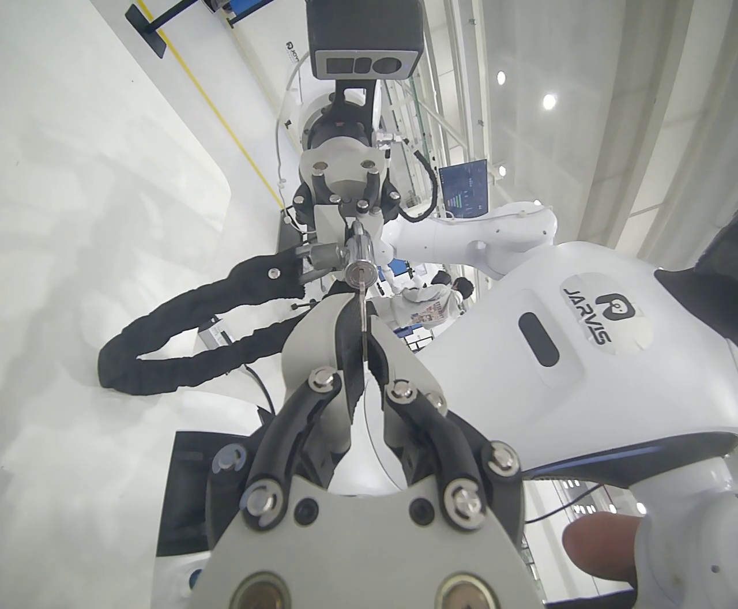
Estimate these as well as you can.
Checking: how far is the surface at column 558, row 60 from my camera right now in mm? ~3423 millimeters.
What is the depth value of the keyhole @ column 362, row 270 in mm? ~145 millimeters.
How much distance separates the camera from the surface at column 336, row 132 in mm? ~240 millimeters.
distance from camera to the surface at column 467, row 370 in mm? ~362 millimeters.
